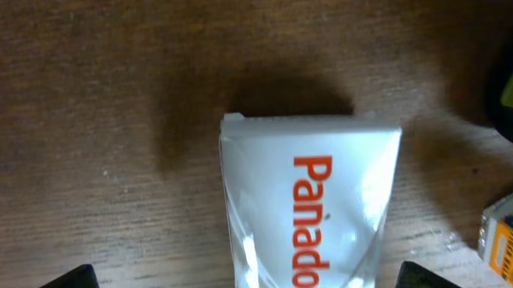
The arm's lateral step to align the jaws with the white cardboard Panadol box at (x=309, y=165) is 1.8 cm right.
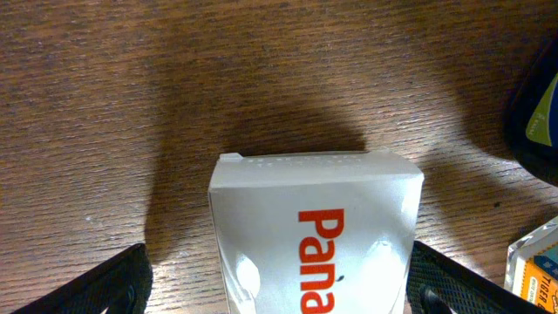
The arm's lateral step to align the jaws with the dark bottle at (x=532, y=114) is 7.2 cm right.
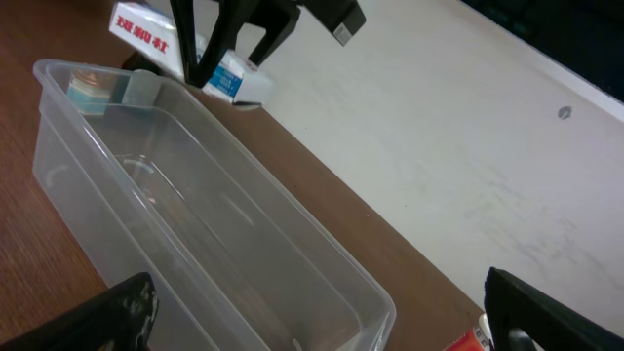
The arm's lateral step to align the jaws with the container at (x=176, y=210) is 14.3 cm left.
